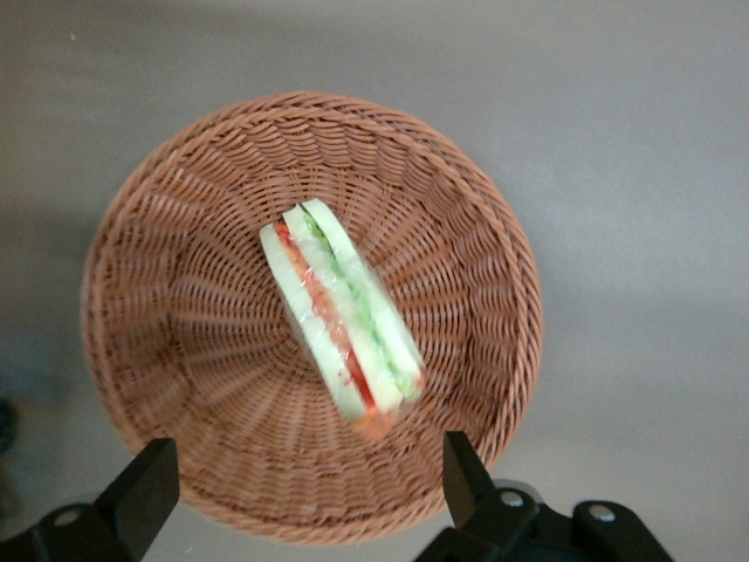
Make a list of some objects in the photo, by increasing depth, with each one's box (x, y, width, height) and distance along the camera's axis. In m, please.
- wrapped sandwich: [260, 199, 165, 240], 0.221 m
- brown wicker basket: [82, 92, 460, 452], 0.332 m

